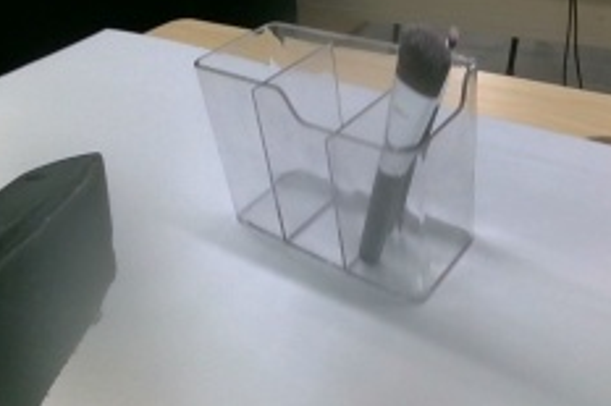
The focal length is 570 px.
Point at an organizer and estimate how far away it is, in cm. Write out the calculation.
Location: (297, 79)
Opposite edges: (316, 255), (354, 38)
Apparent size = sqrt((354 - 316)**2 + (255 - 38)**2) = 220 px
Actual size ~ 11.2 cm
Distance = focal length * actual size / apparent size = 570 * 11.2 / 220 = 29.0 cm
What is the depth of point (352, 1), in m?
1.738
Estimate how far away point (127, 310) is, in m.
0.282
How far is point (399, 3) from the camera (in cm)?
165.2
